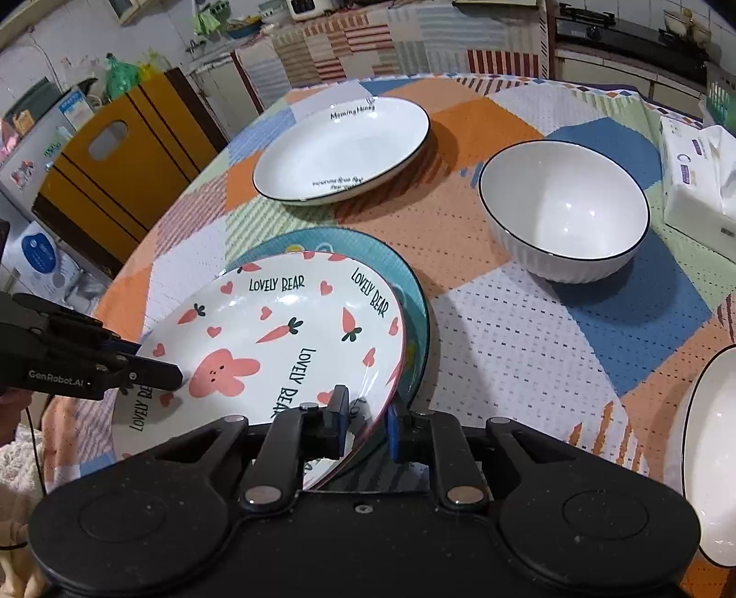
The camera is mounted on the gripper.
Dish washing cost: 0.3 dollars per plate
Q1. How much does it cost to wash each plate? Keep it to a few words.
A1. 0.3 dollars per plate

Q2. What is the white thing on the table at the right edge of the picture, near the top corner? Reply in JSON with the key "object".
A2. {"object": "pack of tissues"}

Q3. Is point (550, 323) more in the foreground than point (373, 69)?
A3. yes

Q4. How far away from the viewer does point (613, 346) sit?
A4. 18.4 centimetres

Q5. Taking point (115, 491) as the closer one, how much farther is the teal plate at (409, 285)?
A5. 15.4 centimetres

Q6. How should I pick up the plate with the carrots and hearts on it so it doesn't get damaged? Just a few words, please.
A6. Grip the rim gently and evenly

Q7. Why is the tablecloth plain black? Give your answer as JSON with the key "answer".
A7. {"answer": "The tablecloth isn't plain black; it has a colourful patchwork pattern with orange, blue, white and green patches."}

